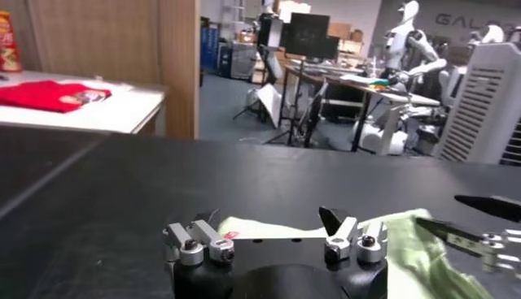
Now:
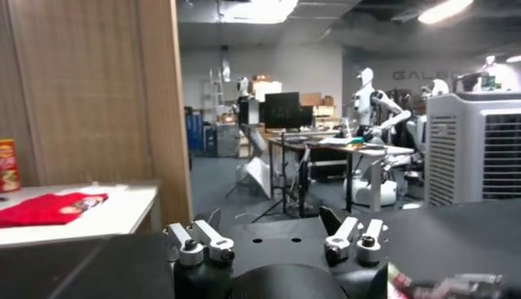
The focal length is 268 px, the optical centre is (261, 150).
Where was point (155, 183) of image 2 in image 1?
[163, 89]
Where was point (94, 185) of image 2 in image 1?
[98, 80]
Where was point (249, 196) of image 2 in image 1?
[256, 121]
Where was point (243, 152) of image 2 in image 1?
[257, 77]
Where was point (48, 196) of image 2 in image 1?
[48, 82]
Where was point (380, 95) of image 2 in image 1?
[419, 36]
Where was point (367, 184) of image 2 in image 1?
[379, 130]
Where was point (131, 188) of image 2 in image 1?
[136, 89]
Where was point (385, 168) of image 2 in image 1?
[402, 117]
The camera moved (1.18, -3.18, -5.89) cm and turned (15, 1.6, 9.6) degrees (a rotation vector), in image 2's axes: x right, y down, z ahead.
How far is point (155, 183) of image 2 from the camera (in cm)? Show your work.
Same point in image 1: (163, 89)
Lens distortion: small
Without the rotation = (163, 89) rotated by (-15, -1.6, -9.6) degrees = (153, 177)
Disparity in y = 177 - 183 = -6 px, too small to triangulate
Depth by eye ~ 115.8 cm
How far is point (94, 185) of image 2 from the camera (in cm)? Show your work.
Same point in image 1: (98, 80)
Lens distortion: small
Without the rotation = (98, 80) rotated by (-15, -1.6, -9.6) degrees = (87, 179)
Disparity in x = 87 - 94 = -7 px, too small to triangulate
Depth by eye ~ 102.1 cm
